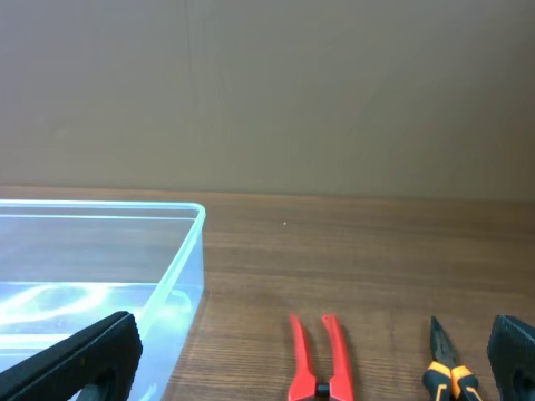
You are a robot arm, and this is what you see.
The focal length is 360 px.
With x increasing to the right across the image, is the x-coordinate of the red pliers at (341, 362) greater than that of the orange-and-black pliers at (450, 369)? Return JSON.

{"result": "no"}

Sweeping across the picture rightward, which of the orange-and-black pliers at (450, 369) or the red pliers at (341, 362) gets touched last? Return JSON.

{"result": "the orange-and-black pliers"}

